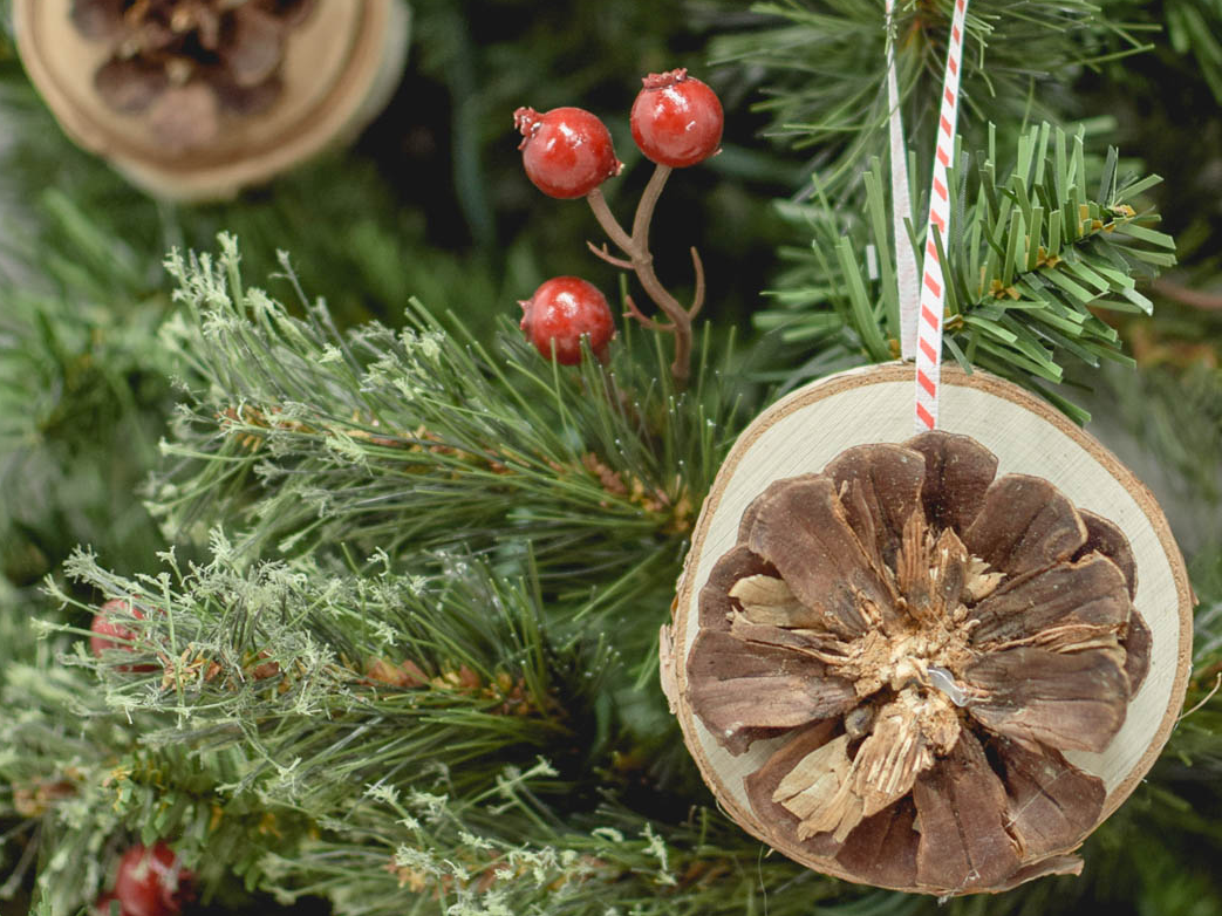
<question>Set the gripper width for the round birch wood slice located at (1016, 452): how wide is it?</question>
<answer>I'd estimate 75 millimeters.</answer>
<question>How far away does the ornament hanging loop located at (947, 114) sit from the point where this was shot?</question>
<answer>Close to 242 millimeters.</answer>
